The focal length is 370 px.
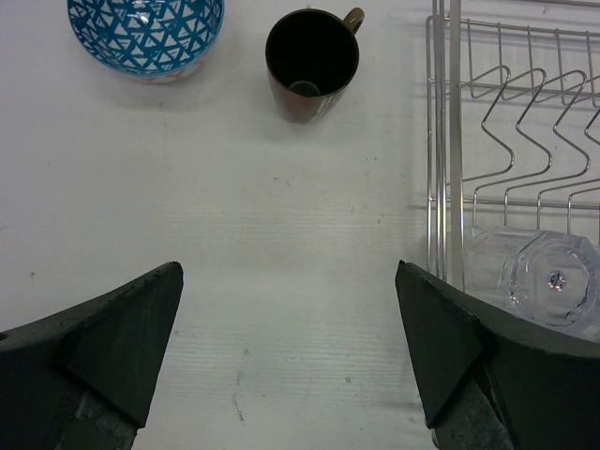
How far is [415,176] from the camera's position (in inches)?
13.45

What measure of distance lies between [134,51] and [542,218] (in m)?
0.406

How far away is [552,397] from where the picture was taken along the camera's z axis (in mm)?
63

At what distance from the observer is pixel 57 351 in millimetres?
73

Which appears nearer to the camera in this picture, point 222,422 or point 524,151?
point 222,422

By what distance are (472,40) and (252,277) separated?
313mm

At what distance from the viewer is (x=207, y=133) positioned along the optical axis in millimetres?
329

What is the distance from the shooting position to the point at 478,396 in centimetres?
8.6

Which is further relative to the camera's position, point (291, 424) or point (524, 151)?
point (524, 151)

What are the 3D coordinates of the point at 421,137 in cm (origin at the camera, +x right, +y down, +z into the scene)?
(11.0, -8.6, 34.6)

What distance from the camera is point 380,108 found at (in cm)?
34.5

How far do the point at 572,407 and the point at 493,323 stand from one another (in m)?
0.029

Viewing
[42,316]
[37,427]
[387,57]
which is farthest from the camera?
[387,57]

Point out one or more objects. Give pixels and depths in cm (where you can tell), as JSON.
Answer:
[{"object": "rack", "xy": [450, 142]}, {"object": "blue-patterned bowl", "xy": [145, 36], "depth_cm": 32.3}, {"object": "dark brown mug", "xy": [312, 64], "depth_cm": 31.0}]

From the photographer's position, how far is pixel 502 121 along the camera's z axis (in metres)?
0.352

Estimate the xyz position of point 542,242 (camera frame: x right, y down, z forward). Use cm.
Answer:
(14.7, 0.9, 22.4)

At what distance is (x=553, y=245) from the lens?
22.4cm

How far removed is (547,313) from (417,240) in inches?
5.12
